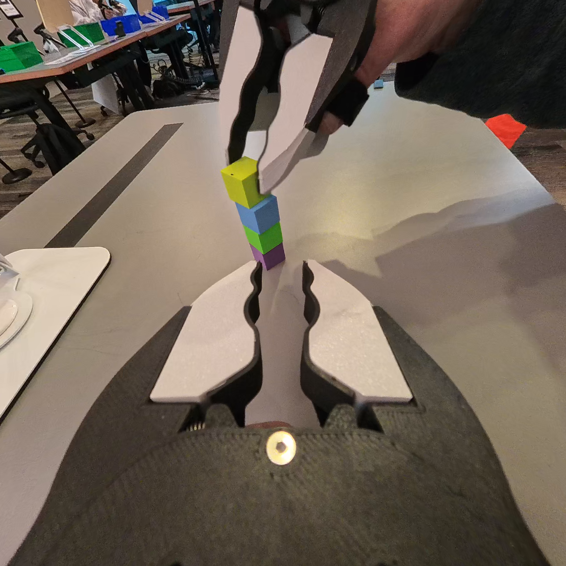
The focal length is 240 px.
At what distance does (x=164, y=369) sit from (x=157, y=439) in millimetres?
19

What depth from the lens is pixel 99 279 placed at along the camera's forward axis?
10.66 inches

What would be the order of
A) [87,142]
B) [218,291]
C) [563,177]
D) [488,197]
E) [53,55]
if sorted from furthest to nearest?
[87,142], [53,55], [563,177], [488,197], [218,291]

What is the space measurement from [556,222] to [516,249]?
6.2 centimetres

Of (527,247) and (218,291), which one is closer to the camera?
(218,291)

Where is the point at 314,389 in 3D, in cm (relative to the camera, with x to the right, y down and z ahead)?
(0.9, 3.2, 7.2)

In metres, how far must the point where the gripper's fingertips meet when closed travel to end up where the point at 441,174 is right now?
0.296

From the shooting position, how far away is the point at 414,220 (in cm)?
26.5

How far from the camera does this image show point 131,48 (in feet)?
6.651

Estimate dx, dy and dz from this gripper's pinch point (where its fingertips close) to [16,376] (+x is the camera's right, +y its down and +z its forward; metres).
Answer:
(-0.230, 0.091, 0.062)

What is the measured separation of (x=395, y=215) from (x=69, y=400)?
1.172ft

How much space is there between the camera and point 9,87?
162.1cm

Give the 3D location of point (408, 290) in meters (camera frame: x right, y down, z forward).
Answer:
(0.113, 0.007, 0.214)

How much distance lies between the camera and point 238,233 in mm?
289

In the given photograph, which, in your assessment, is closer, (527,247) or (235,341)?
(235,341)

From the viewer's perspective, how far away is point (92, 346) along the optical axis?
219mm

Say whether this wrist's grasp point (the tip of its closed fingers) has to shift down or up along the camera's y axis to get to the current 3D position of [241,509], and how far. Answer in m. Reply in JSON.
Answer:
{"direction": "down", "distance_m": 0.050}

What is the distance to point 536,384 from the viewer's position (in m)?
0.159

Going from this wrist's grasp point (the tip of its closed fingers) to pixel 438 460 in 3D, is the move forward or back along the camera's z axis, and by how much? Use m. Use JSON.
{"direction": "back", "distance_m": 0.092}

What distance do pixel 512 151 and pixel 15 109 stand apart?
13.087 ft

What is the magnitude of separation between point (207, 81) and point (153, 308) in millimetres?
4223

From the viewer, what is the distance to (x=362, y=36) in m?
0.117

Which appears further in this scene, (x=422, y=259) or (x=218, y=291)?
(x=422, y=259)

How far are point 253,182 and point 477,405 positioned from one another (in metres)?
0.217

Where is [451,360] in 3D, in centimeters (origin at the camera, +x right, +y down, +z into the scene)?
(12.4, 5.7, 17.5)

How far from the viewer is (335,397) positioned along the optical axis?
66 millimetres

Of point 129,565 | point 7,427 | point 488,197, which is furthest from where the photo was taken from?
point 488,197
